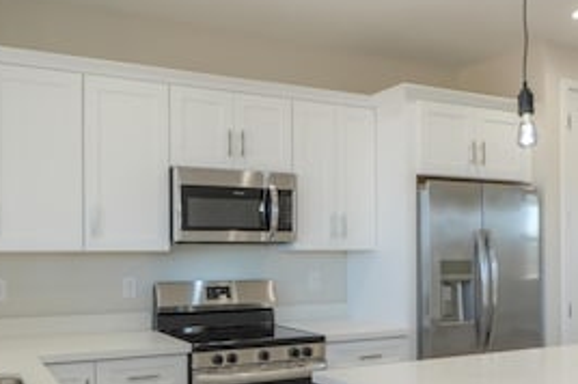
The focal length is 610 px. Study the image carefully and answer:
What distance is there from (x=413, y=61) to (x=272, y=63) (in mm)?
1152

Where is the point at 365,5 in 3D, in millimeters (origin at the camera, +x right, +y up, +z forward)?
(413, 1035, 3584)

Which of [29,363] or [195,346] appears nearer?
[29,363]

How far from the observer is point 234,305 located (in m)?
3.57

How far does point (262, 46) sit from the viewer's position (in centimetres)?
405

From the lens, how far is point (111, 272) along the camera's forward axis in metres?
3.37

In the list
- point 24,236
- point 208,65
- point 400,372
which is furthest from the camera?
point 208,65

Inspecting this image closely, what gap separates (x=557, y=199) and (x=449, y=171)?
2.80 ft

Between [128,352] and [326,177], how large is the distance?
1.61 m

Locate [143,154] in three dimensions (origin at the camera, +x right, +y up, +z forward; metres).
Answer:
(-0.78, 0.19, 3.20)

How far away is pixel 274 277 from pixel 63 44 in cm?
185

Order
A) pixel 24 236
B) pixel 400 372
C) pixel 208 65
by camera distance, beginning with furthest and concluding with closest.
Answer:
pixel 208 65, pixel 24 236, pixel 400 372

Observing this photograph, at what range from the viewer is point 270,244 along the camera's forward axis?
11.8ft

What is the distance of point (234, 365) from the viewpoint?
299 cm

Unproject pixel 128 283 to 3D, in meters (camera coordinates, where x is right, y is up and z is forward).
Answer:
(-0.93, -0.53, 3.41)

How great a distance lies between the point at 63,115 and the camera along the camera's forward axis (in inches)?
119

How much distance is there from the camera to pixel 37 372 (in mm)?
2156

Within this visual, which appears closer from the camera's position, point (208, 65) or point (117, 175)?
point (117, 175)

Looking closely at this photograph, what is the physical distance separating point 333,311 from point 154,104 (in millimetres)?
1792

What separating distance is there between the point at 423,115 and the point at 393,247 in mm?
803

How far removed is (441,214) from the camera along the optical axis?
3.65m

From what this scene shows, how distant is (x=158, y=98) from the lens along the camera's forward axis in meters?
3.27

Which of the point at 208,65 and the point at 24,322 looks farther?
the point at 208,65
